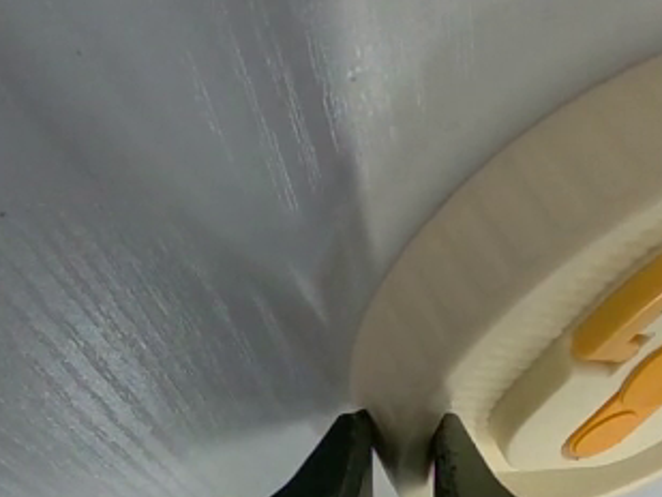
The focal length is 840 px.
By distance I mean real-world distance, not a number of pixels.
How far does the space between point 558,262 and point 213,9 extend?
0.053 meters

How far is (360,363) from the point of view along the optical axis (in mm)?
137

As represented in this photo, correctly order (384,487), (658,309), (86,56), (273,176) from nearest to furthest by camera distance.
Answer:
(86,56)
(273,176)
(658,309)
(384,487)

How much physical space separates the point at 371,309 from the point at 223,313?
0.024 m

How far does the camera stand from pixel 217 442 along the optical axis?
14.6 centimetres

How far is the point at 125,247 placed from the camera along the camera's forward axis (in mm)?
105

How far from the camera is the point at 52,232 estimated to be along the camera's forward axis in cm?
9.9

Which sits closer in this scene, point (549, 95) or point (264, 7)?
point (264, 7)

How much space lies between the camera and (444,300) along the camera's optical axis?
0.386 feet

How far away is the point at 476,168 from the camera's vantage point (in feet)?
0.383

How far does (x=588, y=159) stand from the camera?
0.353ft

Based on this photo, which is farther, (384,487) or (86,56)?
(384,487)

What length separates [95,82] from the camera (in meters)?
0.087

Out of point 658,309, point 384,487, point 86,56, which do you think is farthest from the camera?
point 384,487

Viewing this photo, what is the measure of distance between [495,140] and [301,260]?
0.103ft

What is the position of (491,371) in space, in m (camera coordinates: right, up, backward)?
(0.026, -0.020, -0.131)

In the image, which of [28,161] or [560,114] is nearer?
[28,161]

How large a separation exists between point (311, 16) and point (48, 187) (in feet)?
0.112

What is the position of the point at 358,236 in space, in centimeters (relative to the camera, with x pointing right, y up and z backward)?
(0.4, 0.1, -11.9)

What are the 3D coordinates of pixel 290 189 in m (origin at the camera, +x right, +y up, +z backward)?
(-0.005, 0.007, -0.107)

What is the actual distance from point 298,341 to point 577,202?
0.049 metres

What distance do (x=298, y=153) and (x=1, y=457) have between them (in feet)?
0.220

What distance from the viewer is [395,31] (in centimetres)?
9.5
